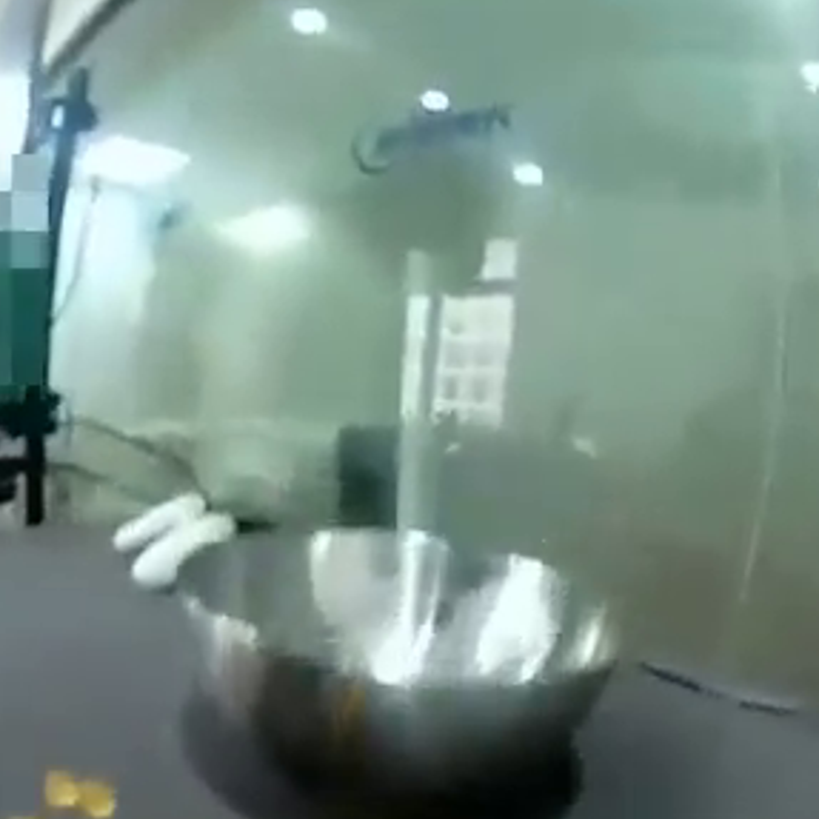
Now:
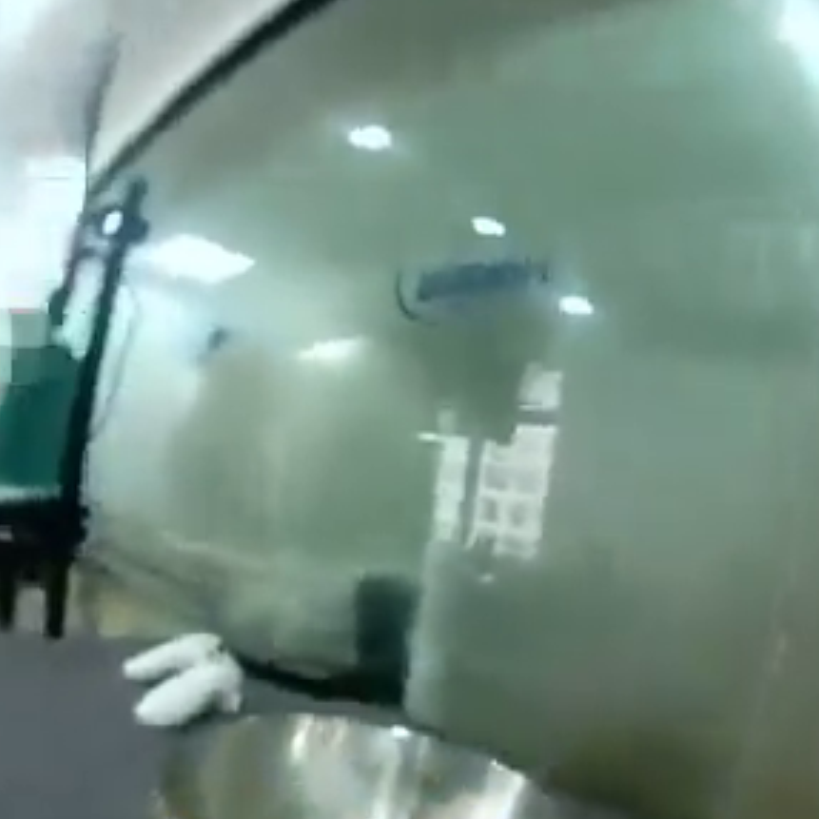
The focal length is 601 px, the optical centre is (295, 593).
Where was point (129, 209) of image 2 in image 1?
[78, 97]
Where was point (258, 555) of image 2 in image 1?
[231, 426]
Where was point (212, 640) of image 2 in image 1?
[197, 502]
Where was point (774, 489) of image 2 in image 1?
[744, 314]
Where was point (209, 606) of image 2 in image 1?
[185, 482]
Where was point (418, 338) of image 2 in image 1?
[373, 204]
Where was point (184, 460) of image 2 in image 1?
[145, 347]
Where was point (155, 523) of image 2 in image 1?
[124, 408]
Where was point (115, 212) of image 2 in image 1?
[60, 106]
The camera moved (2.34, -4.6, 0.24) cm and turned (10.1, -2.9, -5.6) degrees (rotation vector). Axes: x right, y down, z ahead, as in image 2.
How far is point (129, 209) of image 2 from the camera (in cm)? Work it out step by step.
Same point in image 1: (78, 97)
Lens distortion: too large to triangulate
Depth ≈ 80.9 cm
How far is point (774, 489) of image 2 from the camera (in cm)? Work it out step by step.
Same point in image 1: (744, 314)
Lens distortion: too large to triangulate
Depth ≈ 36.4 cm
